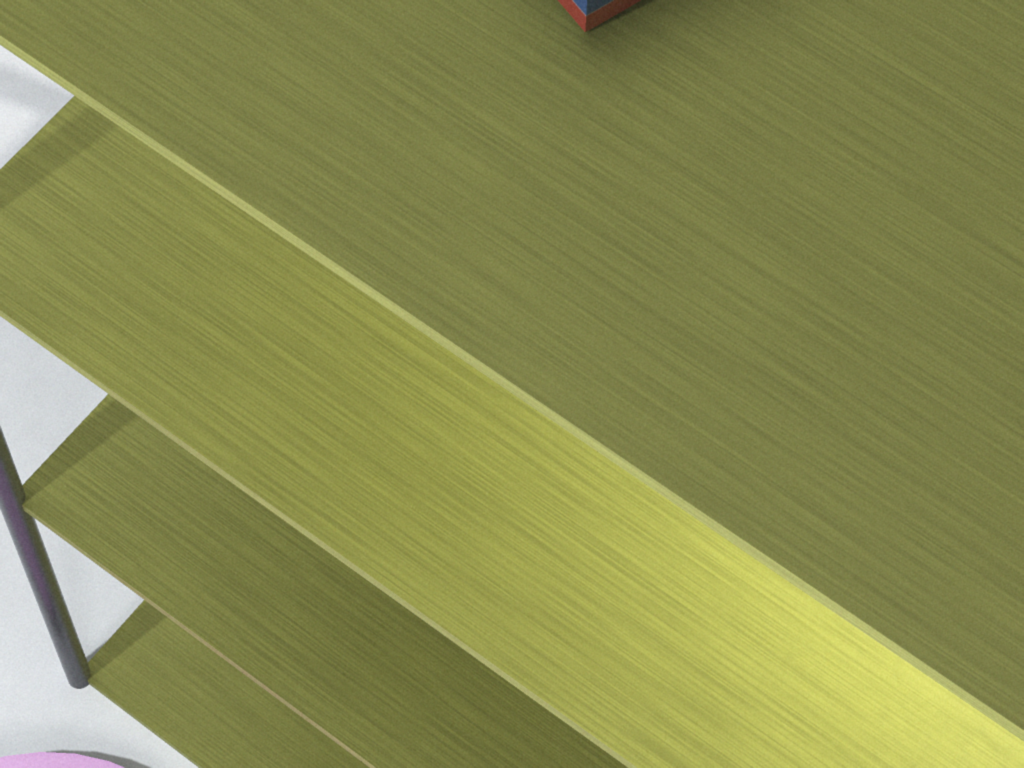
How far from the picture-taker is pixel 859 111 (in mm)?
688

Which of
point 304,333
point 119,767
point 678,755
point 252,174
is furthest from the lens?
point 119,767

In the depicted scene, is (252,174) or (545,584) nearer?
(252,174)

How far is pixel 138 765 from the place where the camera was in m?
1.234

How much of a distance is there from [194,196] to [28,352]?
1.483 feet

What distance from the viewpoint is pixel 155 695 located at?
1.244 meters

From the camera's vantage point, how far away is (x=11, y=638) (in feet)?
4.143

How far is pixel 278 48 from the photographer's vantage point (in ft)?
2.283

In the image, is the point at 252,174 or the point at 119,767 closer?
the point at 252,174

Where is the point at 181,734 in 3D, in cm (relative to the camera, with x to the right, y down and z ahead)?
(-15.6, 16.6, 123.5)

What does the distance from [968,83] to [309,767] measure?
2.077ft

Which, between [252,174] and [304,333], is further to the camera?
[304,333]

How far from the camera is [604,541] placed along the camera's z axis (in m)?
0.848

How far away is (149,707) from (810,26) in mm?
647

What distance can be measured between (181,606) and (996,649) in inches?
19.64

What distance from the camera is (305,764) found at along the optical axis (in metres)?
1.229

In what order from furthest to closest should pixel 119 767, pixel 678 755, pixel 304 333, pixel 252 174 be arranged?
1. pixel 119 767
2. pixel 304 333
3. pixel 678 755
4. pixel 252 174

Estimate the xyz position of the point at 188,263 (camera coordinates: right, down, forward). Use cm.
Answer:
(-11.1, -4.1, 89.5)

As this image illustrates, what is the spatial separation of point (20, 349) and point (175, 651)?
190 millimetres

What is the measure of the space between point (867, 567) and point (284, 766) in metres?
0.645

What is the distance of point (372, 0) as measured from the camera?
70.3 cm

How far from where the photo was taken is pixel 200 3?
70.3 cm

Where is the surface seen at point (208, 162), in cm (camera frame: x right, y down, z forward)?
(-7.9, -5.8, 67.9)
